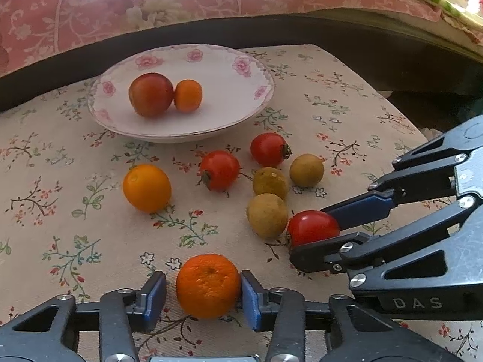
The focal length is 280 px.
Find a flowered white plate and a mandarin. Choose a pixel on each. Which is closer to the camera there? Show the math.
Flowered white plate: at (252, 73), depth ≈ 26.6 cm
Mandarin: at (208, 286), depth ≈ 13.4 cm
Depths: 13.4 < 26.6
Answer: mandarin
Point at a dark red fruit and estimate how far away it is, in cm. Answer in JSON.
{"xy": [152, 95], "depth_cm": 23.1}
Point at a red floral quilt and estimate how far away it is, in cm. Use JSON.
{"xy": [92, 17], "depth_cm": 26.7}
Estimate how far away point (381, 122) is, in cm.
25.5
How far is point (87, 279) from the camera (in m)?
0.169
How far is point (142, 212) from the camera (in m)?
0.200
